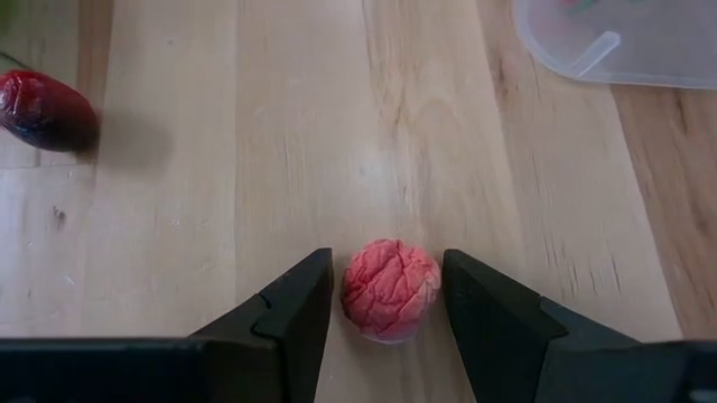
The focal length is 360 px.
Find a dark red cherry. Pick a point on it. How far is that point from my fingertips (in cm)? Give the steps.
Where the fingertips would meet: pixel (395, 268), depth ≈ 11.0 cm
Dark red cherry: pixel (47, 109), depth ≈ 9.9 cm
Ahead = object depth − fingertip depth = 9.9 − 11.0 = -1.1 cm
Right of the fingertips ≈ -9.7 cm
Down from the fingertips ≈ -4.6 cm
Straight-line distance = √(ahead² + right² + down²) = √((-1.1)² + (-9.7)² + (-4.6)²) = 10.8 cm
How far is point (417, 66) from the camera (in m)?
0.121
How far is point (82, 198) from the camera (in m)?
0.105
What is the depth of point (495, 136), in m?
0.117
